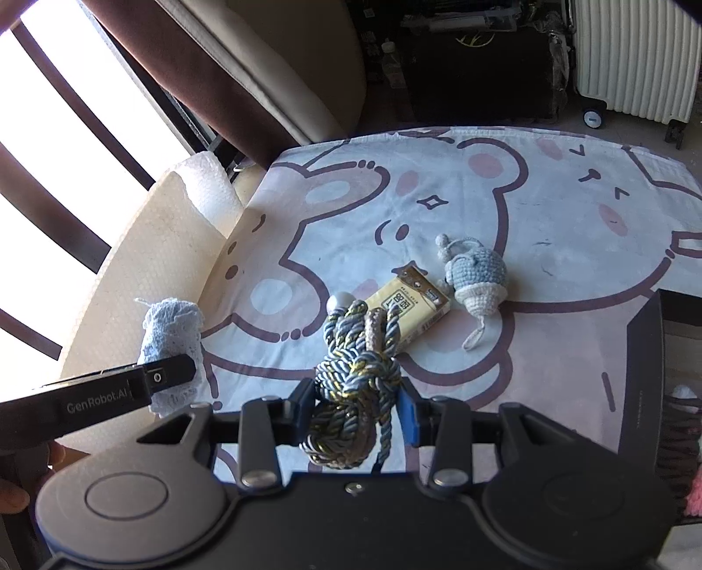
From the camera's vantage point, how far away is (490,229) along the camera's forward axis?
326mm

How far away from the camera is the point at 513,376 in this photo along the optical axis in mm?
250

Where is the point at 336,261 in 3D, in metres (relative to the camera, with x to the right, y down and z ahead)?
(-0.024, -0.049, 0.371)

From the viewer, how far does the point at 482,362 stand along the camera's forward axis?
0.868ft

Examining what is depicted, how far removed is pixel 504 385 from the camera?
0.816 feet

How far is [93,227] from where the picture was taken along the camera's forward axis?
0.37 m

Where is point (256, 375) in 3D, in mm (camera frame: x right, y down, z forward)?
(-109, 77, 336)

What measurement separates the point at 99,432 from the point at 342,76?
30.61 inches

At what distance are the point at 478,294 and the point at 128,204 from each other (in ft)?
1.74

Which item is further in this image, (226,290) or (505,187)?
(226,290)

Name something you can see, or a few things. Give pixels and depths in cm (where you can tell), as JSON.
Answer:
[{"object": "yellow tissue packet", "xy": [410, 309], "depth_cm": 28.3}, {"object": "black open-topped box", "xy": [645, 373]}]

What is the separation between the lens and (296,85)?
408mm

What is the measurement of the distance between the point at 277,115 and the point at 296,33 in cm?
17.1

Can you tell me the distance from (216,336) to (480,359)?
1.016 feet

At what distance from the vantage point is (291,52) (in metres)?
0.39

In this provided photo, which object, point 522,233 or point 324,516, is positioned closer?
point 324,516

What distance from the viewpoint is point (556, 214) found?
1.008 feet

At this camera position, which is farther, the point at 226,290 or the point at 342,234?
the point at 226,290
